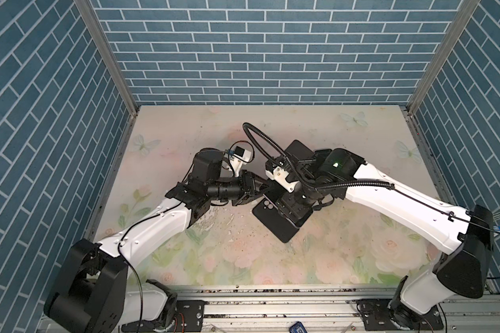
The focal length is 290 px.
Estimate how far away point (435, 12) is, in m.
0.954
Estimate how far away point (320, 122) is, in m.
1.195
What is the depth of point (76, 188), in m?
0.894
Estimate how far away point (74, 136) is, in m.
0.879
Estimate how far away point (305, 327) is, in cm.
74.1
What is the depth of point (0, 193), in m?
0.628
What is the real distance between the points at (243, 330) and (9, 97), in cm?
78.0
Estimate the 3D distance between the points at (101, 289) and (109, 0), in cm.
85.5
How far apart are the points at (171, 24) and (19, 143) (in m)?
0.556
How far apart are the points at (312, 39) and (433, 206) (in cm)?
72.5
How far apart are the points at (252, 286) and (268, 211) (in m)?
0.221
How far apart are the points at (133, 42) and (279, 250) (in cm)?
85.1
